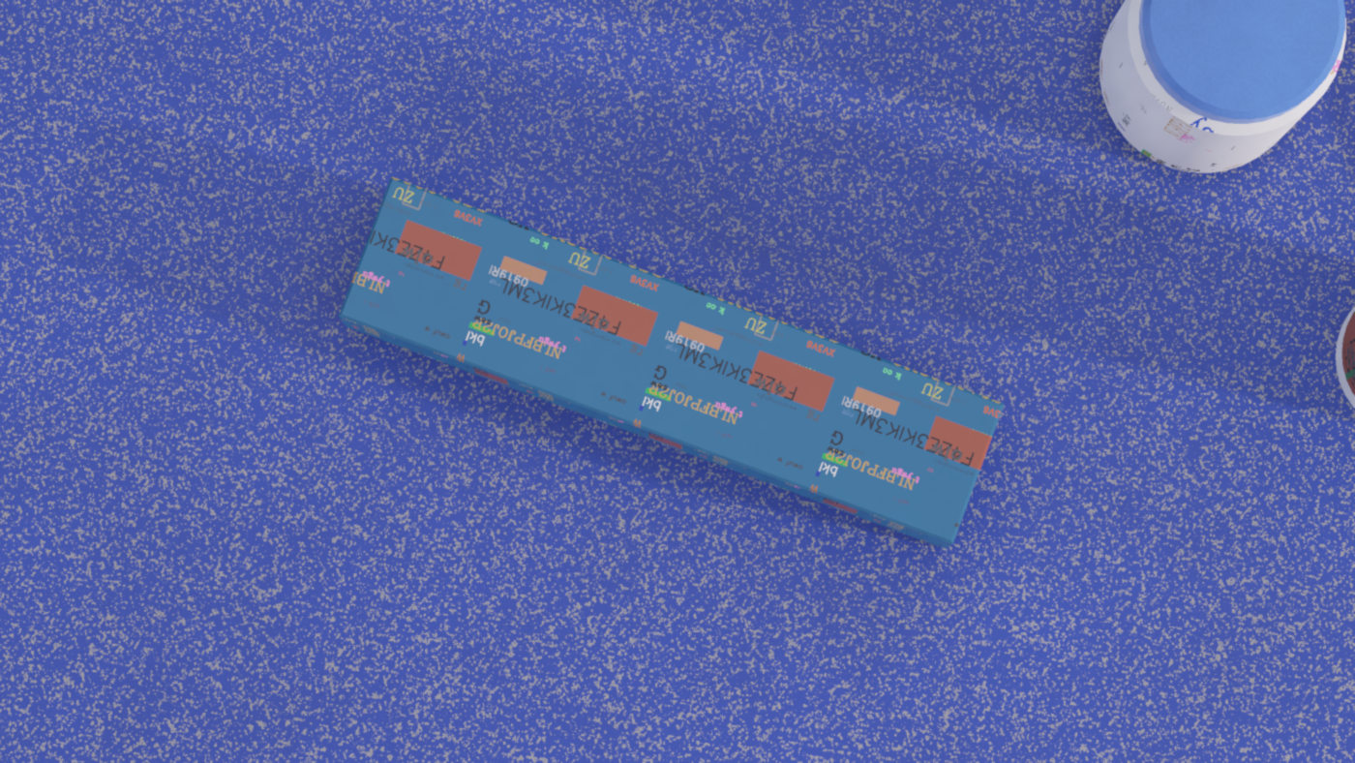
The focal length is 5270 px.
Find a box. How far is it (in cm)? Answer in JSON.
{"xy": [670, 363], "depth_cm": 155.8}
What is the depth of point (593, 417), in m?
1.592
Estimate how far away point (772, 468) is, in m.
1.556
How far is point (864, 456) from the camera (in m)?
1.556
